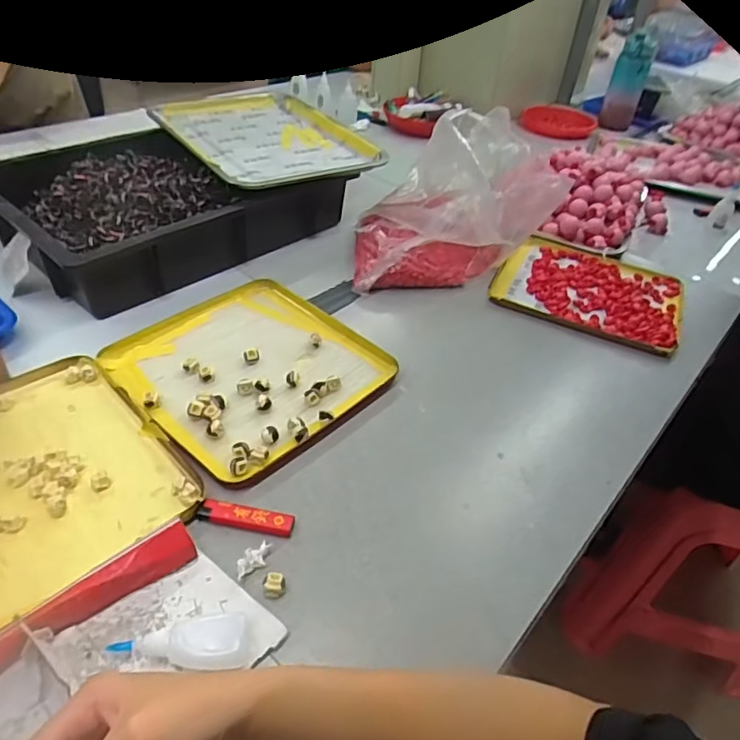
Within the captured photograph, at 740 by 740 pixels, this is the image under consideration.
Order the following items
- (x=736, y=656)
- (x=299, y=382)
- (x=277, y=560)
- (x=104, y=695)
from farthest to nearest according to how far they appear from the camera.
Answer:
(x=736, y=656) → (x=299, y=382) → (x=277, y=560) → (x=104, y=695)

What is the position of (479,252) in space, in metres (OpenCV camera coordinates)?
(0.149, -0.160, 0.753)

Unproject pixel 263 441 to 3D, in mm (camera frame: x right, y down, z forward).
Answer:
(-100, 67, 521)

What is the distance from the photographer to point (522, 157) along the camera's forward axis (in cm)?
72.0

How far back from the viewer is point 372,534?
464 millimetres

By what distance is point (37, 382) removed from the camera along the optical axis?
0.546 metres

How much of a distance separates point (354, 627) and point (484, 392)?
0.943ft

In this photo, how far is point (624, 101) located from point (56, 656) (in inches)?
55.80

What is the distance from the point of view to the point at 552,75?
4.383 ft

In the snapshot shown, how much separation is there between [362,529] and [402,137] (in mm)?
932

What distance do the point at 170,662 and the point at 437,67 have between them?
126.4 cm

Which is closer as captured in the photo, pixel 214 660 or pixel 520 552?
pixel 214 660

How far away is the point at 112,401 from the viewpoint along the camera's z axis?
1.793 feet

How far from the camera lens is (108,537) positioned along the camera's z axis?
442 millimetres

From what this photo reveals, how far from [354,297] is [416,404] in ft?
0.669

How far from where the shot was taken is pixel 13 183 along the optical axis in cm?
73.7

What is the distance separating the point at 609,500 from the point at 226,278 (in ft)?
1.735

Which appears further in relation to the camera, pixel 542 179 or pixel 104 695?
pixel 542 179

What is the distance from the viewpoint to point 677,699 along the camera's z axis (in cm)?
115.7

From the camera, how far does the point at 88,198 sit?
30.17 inches

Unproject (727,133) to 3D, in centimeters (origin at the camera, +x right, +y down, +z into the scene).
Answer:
(78.0, -51.6, 121.2)

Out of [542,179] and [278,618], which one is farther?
[542,179]

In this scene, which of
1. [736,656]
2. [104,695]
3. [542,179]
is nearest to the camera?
[104,695]
